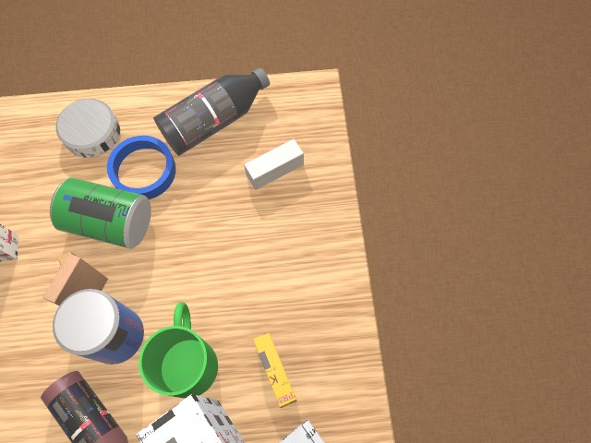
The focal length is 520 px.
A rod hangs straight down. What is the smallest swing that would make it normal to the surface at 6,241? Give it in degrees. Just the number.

90

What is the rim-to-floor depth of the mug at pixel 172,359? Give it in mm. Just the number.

90

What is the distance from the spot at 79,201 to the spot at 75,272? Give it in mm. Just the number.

102

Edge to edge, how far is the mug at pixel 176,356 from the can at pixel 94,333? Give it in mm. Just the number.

31

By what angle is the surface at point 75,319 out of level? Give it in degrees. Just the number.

0

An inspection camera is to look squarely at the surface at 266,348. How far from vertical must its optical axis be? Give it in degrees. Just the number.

0

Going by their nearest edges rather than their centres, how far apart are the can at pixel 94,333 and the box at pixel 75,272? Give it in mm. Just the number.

11

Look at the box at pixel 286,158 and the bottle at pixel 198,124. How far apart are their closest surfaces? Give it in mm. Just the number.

72

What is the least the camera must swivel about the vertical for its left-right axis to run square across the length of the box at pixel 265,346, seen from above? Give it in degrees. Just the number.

23

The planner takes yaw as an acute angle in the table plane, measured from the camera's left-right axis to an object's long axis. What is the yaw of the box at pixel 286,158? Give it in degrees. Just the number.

30

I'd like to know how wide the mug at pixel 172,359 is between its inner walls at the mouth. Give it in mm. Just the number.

69

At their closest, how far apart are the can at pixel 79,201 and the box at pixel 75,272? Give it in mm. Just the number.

38

